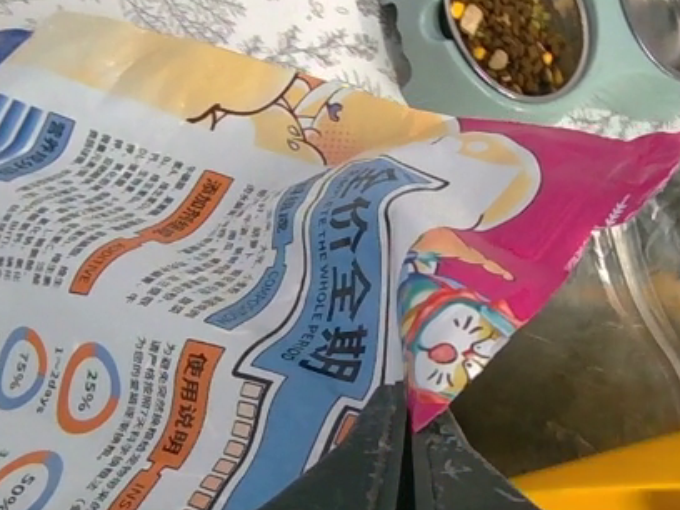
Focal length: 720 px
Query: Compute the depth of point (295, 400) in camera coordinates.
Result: Approximately 164 mm
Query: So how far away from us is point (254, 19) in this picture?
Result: Approximately 458 mm
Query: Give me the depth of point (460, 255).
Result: Approximately 154 mm
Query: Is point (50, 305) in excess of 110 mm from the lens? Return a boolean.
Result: True
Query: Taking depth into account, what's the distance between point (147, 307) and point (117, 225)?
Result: Approximately 39 mm
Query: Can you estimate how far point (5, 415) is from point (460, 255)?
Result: Approximately 151 mm
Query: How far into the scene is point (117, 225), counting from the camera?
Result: Approximately 236 mm
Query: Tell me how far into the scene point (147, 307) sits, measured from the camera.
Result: Approximately 210 mm
